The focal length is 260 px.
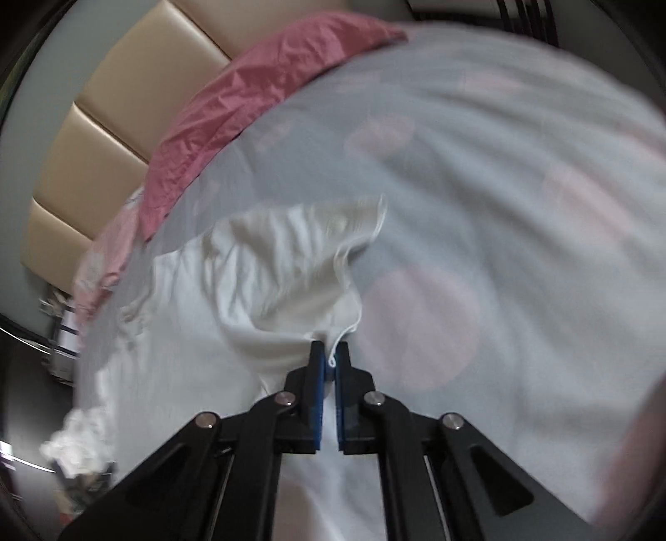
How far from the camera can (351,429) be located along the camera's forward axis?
0.07m

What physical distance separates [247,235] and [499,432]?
9.30 inches

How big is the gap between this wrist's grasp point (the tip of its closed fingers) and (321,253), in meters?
0.07

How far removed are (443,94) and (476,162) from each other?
11.3 centimetres

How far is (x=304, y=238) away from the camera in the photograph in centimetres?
19.0

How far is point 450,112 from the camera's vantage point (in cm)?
17.0

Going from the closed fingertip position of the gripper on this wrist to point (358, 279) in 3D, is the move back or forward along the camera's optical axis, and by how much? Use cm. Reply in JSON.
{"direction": "forward", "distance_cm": 2.6}

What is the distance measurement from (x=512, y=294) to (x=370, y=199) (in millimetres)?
112

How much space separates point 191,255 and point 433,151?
0.951 ft

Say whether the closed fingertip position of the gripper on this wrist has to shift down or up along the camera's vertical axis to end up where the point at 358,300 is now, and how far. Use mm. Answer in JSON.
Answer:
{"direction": "up", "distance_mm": 26}

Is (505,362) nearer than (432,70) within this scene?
Yes

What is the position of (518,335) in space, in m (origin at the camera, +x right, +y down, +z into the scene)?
(0.086, 0.025, 0.095)

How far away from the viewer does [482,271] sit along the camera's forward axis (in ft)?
0.39

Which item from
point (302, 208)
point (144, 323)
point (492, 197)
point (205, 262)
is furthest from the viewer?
point (144, 323)

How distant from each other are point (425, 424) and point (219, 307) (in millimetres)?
191

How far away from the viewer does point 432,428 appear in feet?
0.22

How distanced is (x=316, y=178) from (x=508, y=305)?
18.6 cm

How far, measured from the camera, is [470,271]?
0.396 ft

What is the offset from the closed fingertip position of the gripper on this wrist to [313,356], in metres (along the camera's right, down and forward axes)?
(-0.010, -0.005, -0.022)

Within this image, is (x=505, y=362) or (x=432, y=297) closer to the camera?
(x=505, y=362)

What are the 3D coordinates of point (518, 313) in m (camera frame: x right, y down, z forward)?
(0.088, 0.015, 0.099)

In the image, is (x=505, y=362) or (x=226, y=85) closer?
(x=505, y=362)

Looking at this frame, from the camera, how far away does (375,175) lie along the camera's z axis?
18.5 centimetres

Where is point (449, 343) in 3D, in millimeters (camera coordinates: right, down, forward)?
(56, 30, 114)

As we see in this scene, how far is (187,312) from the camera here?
9.59 inches

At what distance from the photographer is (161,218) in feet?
1.57

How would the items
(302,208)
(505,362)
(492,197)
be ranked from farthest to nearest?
(302,208) > (492,197) > (505,362)
